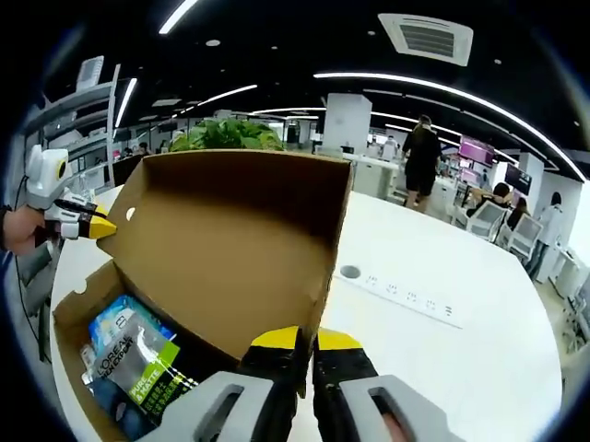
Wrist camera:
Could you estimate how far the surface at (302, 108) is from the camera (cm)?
481 centimeters.
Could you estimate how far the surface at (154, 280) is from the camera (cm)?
17 centimeters.
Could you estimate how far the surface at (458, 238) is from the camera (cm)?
58 centimeters.
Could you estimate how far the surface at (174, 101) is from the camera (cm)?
375 centimeters.
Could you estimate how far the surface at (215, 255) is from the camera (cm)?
17 centimeters.
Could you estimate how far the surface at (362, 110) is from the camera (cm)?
438 centimeters.
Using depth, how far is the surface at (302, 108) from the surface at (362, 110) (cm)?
173 centimeters.
